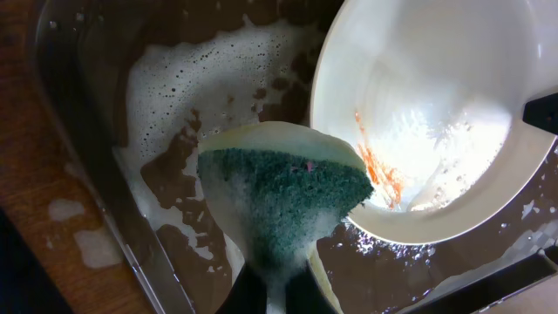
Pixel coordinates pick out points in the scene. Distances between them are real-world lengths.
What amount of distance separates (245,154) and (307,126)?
0.105m

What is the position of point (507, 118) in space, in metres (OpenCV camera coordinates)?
(0.169, -0.029, 0.207)

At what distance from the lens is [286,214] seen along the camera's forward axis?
0.071m

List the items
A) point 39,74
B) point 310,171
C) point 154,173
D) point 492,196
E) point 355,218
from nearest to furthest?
1. point 310,171
2. point 39,74
3. point 154,173
4. point 355,218
5. point 492,196

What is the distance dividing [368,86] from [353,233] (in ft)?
0.335

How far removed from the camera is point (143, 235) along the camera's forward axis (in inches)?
6.39

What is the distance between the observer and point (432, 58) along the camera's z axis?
0.177 meters

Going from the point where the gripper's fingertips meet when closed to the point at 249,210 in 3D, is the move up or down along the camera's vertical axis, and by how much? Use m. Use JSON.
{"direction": "up", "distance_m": 0.020}

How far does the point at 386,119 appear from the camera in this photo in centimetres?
18.1

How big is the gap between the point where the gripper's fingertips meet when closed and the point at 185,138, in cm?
9.0

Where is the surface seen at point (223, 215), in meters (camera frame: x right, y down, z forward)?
(-0.015, 0.016, 0.078)

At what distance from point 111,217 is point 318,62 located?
0.448ft

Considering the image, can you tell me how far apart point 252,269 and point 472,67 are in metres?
0.198

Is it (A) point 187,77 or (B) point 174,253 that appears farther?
(B) point 174,253

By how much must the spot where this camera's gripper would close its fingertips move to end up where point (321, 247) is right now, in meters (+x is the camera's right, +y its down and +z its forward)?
(0.030, 0.029, 0.104)

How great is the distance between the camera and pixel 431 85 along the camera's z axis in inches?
7.17

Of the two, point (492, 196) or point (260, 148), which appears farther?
point (492, 196)

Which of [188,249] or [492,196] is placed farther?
[492,196]

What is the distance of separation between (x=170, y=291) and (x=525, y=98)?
10.99 inches

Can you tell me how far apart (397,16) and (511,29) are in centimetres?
8.9

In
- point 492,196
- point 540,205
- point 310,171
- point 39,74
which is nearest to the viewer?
point 310,171

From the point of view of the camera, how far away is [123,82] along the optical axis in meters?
0.141

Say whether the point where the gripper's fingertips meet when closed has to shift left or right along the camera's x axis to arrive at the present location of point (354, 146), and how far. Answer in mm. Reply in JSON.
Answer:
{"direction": "right", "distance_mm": 48}

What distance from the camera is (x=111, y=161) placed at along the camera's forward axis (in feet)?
0.484

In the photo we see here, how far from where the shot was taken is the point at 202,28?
143 millimetres

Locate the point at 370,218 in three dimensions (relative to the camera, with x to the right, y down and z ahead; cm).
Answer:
(6.3, 4.2, 19.4)

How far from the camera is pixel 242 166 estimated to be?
7.1 centimetres
